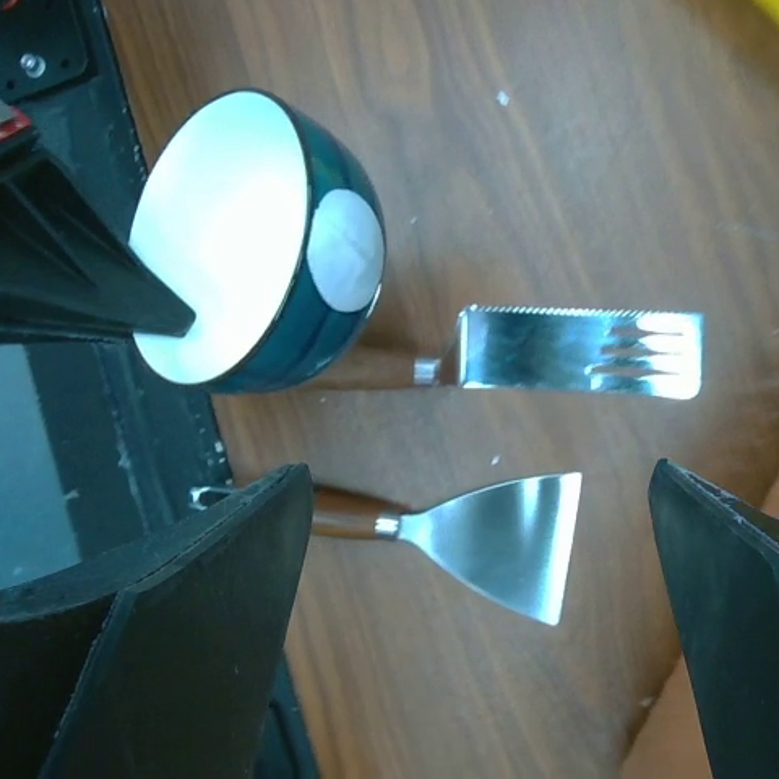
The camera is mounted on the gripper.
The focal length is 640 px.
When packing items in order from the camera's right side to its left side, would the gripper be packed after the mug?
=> no
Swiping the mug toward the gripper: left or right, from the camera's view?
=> right
